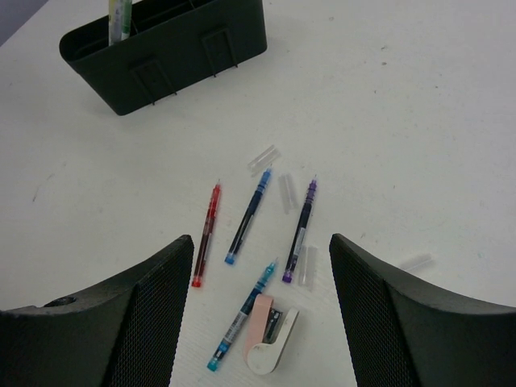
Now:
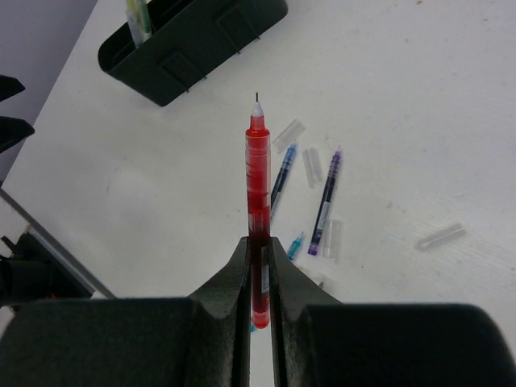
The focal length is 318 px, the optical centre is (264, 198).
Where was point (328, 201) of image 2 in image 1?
[304, 228]
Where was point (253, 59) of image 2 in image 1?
[229, 84]
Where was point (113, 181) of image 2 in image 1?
[43, 189]
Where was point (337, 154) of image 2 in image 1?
[314, 182]
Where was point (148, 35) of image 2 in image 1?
[126, 35]
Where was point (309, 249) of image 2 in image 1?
[283, 276]
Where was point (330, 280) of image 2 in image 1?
[305, 310]
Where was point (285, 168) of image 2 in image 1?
[259, 191]
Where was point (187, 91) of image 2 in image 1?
[153, 104]
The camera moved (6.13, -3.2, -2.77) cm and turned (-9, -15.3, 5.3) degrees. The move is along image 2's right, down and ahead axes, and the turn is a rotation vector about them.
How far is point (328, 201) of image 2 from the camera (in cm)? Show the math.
Same point in image 1: (304, 228)
Lens distortion: small
Without the rotation = (304, 228) rotated by (9, 15.3, -5.3) degrees = (396, 170)
Disparity in x = 396 − 328 = 68 px
Pixels from centre = 396 − 264 = 132 px
Depth = (focal length × move right − pixels from centre × move ahead) ÷ disparity = (318 × 6.13 − 132 × (-2.77)) ÷ 68 = (1949.34 − (-365.64)) ÷ 68 = 2314.98 ÷ 68 = 34.0 cm
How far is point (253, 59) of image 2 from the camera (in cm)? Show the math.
Same point in image 1: (229, 84)
Lens distortion: small
Without the rotation = (229, 84) rotated by (9, 15.3, -5.3) degrees = (301, 23)
Disparity in x = 301 − 253 = 48 px
Pixels from centre = 301 − 264 = 37 px
Depth = (focal length × move right − pixels from centre × move ahead) ÷ disparity = (318 × 6.13 − 37 × (-2.77)) ÷ 48 = (1949.34 − (-102.49)) ÷ 48 = 2051.83 ÷ 48 = 42.7 cm
